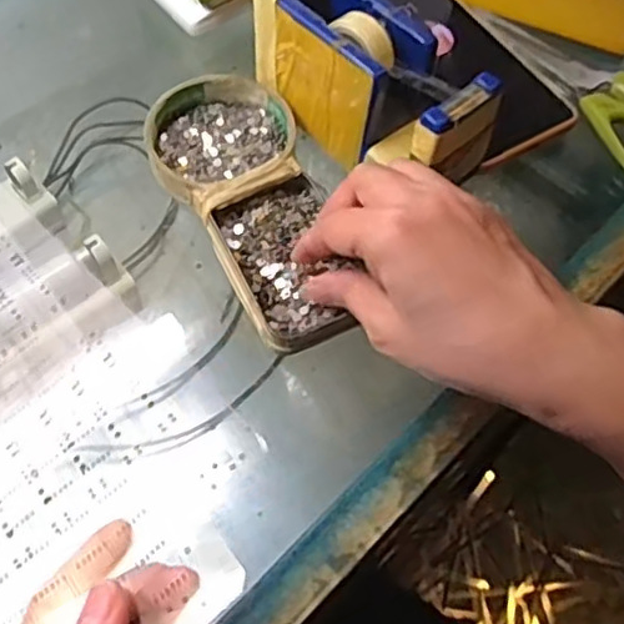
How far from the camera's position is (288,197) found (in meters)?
0.408

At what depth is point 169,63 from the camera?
2.151 ft

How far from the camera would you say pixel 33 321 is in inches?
14.00

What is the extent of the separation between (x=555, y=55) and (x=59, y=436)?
375 mm

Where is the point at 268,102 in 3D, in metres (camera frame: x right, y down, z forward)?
(-0.026, -0.123, 0.429)

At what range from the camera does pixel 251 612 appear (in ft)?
1.079

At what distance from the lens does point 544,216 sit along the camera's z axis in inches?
25.03

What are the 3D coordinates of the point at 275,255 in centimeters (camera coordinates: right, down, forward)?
(-2.0, -3.1, 39.2)

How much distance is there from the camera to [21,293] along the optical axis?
36.6cm

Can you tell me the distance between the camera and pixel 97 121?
0.611 m

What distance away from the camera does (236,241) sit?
0.393 m

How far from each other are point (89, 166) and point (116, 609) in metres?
0.454

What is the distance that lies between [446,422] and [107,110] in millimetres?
402

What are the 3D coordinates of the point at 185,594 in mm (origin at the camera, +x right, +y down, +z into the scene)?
(-45, 95, 274)

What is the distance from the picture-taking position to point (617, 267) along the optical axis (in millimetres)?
418
